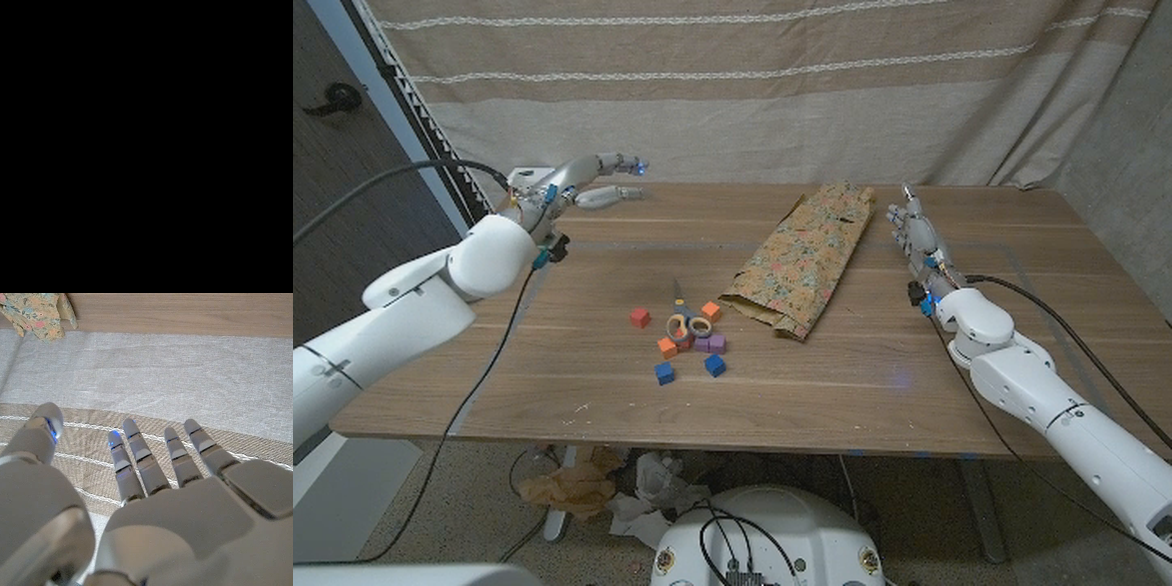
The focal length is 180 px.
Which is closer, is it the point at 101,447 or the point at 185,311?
the point at 185,311

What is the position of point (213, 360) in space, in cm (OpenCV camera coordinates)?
(18.0, -19.7, 50.3)

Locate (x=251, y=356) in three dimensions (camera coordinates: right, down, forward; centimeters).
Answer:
(26.6, -19.4, 47.8)

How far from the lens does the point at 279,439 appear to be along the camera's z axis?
45.4 cm

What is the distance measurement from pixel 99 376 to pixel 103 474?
0.303m

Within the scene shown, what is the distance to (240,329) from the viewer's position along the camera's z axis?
0.458 m

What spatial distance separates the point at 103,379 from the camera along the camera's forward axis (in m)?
0.600

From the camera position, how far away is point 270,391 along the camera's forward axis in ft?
1.520

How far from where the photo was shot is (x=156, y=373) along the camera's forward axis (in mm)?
545

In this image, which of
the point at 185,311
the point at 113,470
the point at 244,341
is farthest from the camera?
the point at 113,470

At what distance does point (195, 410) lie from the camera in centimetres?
51.2

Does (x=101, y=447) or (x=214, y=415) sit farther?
(x=101, y=447)

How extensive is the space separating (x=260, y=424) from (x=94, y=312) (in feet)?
1.678

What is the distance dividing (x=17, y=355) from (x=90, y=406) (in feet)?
1.419

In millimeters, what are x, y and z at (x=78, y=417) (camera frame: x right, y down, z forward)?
(-243, -70, 635)

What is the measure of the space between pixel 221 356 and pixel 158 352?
175 mm

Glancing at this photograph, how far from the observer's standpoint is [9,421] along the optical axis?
738mm

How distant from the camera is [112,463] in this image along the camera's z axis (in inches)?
23.15

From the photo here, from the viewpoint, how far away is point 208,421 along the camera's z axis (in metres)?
0.502

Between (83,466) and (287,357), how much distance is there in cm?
64.8

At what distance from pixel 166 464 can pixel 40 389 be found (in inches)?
21.51

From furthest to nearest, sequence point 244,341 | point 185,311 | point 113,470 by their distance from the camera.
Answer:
point 113,470 > point 244,341 > point 185,311

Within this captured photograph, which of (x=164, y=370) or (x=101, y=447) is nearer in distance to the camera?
(x=164, y=370)
